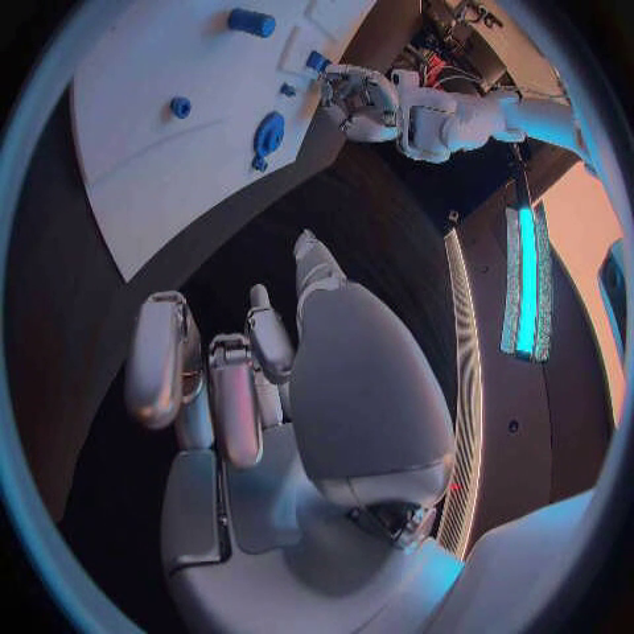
Prompt: What is the distance between the camera and the surface at 378,229 (meters)?
Response: I'd say 1.30 meters.

Prompt: What is the distance between the camera and the surface at 435,184 (meters)?
Response: I'd say 1.98 meters.

Prompt: What is the distance between the camera and the surface at 407,172 (meters)?
Response: I'd say 2.01 meters.

Prompt: What is the distance between the camera and the surface at 410,293 (meters)?
Response: I'd say 1.23 meters.

Prompt: What is the distance between the camera and the surface at 217,176 (meters)?
Response: I'd say 0.19 meters.

Prompt: What is the distance between the camera and the surface at 250,164 (meters)?
Response: I'd say 0.23 meters.

Prompt: the camera and the surface at 263,140 more than 0.1 meters apart?
Response: yep

Prompt: What's the as-the-crow-flies distance from the surface at 250,164 to the surface at 435,184 (meters)?
Response: Estimated: 2.93 meters.

